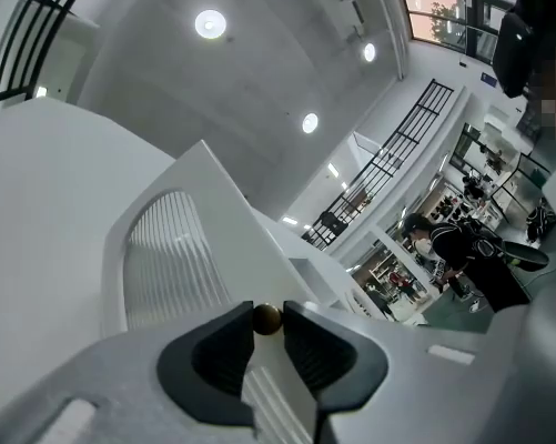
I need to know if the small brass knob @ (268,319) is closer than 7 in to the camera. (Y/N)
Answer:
Y
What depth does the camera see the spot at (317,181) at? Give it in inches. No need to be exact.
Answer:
Looks like 244 in.
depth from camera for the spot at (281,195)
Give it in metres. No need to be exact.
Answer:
Looks like 6.26 m.
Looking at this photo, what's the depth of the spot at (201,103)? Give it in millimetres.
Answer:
It's roughly 3397 mm from the lens.
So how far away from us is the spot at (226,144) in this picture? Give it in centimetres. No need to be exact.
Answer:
448 cm, roughly.
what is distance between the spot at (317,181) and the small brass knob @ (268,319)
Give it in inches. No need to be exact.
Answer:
Best guess: 255 in.
